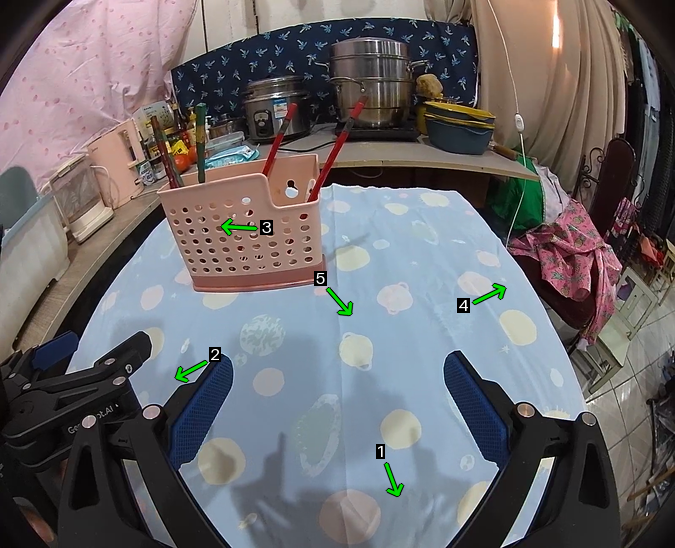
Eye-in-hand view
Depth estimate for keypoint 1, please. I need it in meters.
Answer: Approx. 0.149 m
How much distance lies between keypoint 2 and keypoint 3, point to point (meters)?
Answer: Approx. 0.174 m
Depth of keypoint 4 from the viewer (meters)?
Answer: Approx. 0.298 m
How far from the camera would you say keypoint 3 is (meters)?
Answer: Approx. 0.261 m
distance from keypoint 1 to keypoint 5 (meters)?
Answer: Approx. 0.191 m
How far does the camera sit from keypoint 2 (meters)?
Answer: Approx. 0.228 m
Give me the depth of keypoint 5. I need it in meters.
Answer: Approx. 0.285 m
